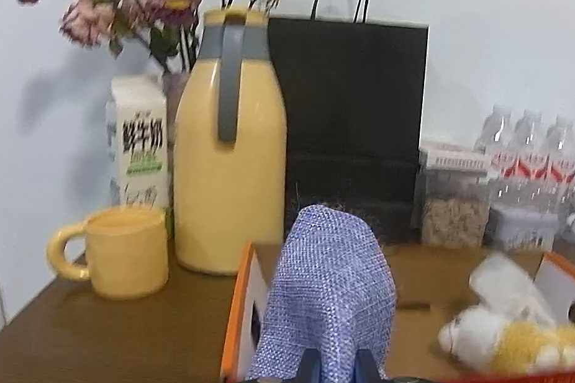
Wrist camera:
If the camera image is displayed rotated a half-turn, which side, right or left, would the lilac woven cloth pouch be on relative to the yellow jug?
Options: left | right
left

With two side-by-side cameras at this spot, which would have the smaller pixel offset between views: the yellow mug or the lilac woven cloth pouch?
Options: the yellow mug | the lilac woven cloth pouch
the yellow mug

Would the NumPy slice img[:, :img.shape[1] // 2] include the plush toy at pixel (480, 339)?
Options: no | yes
no

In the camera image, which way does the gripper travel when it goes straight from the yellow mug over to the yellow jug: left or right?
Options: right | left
right

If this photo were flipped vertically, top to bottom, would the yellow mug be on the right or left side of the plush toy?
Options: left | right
left

